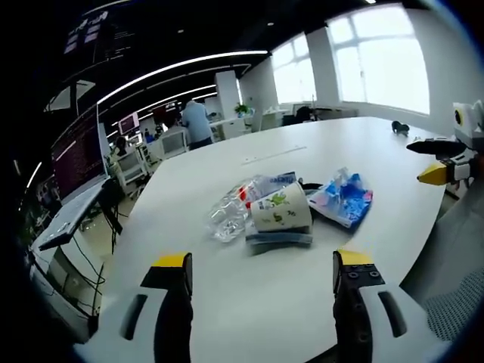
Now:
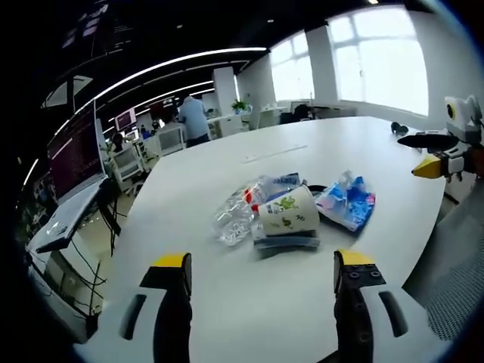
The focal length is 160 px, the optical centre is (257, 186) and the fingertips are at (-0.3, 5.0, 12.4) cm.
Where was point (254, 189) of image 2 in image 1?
[248, 187]
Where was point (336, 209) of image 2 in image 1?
[330, 206]
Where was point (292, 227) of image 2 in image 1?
[283, 222]
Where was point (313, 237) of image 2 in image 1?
[306, 234]
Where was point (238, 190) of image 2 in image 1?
[233, 189]
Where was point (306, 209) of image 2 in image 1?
[297, 205]
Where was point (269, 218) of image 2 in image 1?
[260, 214]
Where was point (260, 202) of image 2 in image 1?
[254, 199]
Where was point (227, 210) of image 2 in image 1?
[221, 207]
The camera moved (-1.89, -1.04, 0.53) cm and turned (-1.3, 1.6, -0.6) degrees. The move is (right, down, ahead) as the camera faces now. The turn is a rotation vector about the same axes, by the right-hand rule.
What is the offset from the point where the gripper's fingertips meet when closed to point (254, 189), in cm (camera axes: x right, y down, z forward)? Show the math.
Match in image 1: (248, 187)
Lens distortion: small
Corrected for the turn = (248, 187) rotated by (1.3, -1.6, 0.6) degrees = (244, 183)
Disparity in x = 244 - 254 = -10 px
Pixels from centre = 244 - 257 = -13 px
Depth = (focal length * move right - pixels from centre * move ahead) / disparity = (160 * (-1.89) - (-13) * 0.53) / (-10) = (-302.4 - (-6.89)) / (-10) = -295.51 / (-10) = 29.6 cm
Right of the camera: about -0.7 cm
Down from the camera: about 0.5 cm
Offset = (right, down, depth) - fingertips = (-0.7, 0.5, 29.6) - (-0.3, 5.0, 12.4) = (-0.4, -4.5, 17.2) cm
Would closing now pinch that exact spot? no
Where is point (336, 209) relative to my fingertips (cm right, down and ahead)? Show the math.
Match in image 1: (330, 206)
Lens distortion: too large to triangulate
Estimated depth: about 24.0 cm
Right of the camera: about 13.1 cm
Down from the camera: about 3.9 cm
Offset = (right, down, depth) - fingertips = (13.1, 3.9, 24.0) - (-0.3, 5.0, 12.4) = (13.4, -1.1, 11.6) cm
Would closing now pinch that exact spot? no
